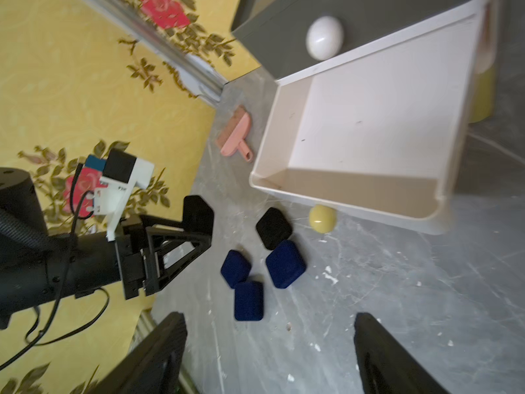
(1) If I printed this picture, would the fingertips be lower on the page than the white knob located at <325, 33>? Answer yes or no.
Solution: yes
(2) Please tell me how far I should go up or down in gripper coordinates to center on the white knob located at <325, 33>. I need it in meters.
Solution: up 0.120 meters
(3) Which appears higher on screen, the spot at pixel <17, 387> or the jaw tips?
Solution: the jaw tips
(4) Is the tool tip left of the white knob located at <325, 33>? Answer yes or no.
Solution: yes
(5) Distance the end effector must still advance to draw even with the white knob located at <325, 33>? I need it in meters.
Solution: about 0.161 meters
